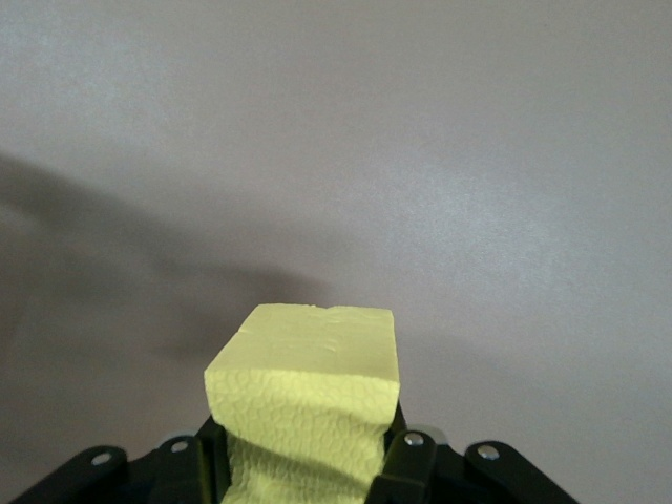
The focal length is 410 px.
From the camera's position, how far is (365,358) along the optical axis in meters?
0.13

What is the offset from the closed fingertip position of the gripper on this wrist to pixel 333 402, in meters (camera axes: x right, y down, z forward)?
(0.009, -0.016, -0.045)

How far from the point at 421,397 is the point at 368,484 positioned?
16.7 centimetres

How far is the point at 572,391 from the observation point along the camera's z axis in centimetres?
28.1

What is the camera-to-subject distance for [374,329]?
0.498ft

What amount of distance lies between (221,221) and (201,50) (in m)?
0.11

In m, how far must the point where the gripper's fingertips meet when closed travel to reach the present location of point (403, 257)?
0.13

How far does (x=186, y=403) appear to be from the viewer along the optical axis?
27.8 centimetres

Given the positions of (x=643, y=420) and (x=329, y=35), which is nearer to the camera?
(x=329, y=35)

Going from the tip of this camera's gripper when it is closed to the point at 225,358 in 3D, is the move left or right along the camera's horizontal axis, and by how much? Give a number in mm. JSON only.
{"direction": "left", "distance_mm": 24}

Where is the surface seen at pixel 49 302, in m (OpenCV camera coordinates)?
(-0.195, 0.033, 0.272)

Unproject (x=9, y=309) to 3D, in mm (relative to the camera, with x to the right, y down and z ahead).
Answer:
(-222, 38, 272)

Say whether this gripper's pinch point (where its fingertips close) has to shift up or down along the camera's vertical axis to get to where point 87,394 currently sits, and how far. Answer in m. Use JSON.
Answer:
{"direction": "down", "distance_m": 0.037}

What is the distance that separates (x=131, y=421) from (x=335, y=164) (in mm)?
225

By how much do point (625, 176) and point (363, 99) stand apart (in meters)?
0.18

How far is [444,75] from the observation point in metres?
0.26

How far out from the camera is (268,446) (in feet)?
0.40

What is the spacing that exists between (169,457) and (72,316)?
0.21 metres

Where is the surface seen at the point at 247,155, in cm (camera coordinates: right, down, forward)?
(-6.0, -6.4, 26.6)

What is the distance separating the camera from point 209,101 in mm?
263

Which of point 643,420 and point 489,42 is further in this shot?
point 643,420

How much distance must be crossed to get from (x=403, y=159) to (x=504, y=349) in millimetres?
147

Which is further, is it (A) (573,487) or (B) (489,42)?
(A) (573,487)

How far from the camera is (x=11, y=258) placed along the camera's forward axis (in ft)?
0.89

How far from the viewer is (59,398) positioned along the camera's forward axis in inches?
10.91
